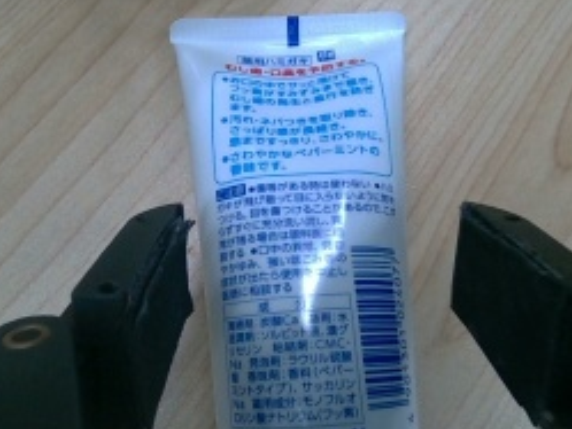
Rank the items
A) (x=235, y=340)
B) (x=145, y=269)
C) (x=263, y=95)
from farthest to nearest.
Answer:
(x=263, y=95) > (x=235, y=340) > (x=145, y=269)

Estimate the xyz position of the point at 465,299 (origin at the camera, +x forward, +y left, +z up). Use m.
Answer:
(0.097, -0.034, -0.016)

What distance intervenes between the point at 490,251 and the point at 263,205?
0.045 m

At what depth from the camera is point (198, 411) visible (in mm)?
124

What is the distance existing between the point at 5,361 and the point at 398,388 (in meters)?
0.070

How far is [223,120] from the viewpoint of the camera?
11.6 centimetres

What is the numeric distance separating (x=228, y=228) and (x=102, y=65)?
66 mm

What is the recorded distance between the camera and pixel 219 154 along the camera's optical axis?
0.371ft

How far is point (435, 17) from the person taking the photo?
14.2cm

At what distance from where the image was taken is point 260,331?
0.323 feet

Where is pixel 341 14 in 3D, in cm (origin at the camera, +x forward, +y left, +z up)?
(13.1, -1.4, 5.3)

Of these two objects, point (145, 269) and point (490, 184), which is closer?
point (145, 269)

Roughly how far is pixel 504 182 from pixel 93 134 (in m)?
0.112

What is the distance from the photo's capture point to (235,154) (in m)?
0.112

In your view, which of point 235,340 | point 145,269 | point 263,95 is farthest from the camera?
point 263,95

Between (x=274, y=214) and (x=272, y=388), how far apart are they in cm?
3.5

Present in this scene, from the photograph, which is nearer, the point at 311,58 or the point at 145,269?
the point at 145,269

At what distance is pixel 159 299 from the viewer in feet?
0.268

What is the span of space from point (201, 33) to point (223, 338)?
0.078 m

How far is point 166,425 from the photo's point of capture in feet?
0.404

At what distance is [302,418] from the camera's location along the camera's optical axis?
0.093 metres

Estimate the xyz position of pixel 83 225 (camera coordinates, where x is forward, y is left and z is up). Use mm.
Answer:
(130, 54, -3)

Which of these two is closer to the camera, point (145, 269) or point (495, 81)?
point (145, 269)
